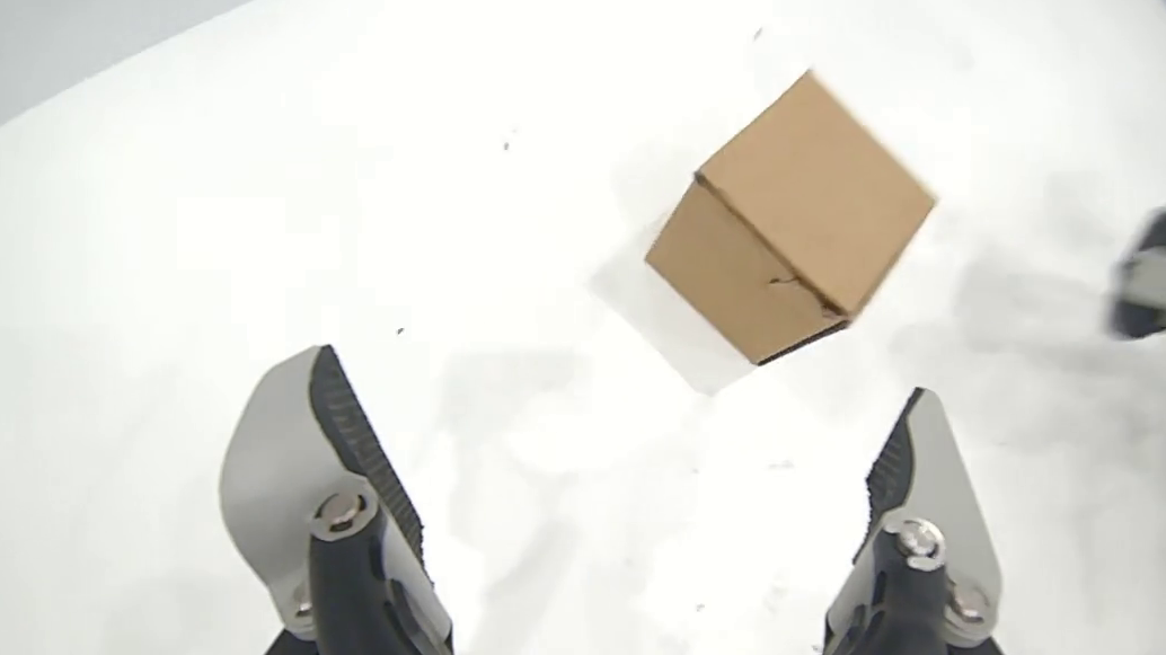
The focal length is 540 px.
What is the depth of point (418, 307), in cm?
25.4
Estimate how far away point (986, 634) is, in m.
0.080
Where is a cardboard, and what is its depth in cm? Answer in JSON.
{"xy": [788, 229], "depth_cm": 21.2}
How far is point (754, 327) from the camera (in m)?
0.258
